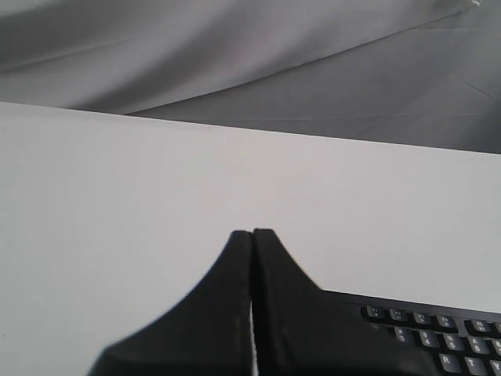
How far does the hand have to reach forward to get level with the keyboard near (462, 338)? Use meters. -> Counting only the direction the gripper points, the keyboard near (462, 338) is ahead of the jaw tips by 0.131 meters.
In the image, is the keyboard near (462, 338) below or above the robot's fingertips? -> The keyboard near (462, 338) appears below the robot's fingertips in the image.
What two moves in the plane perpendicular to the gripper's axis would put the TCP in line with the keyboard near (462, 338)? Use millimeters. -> To line the gripper up with the keyboard near (462, 338) in its own frame, it should move 160 millimeters right and 152 millimeters down.
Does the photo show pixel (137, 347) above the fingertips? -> No.
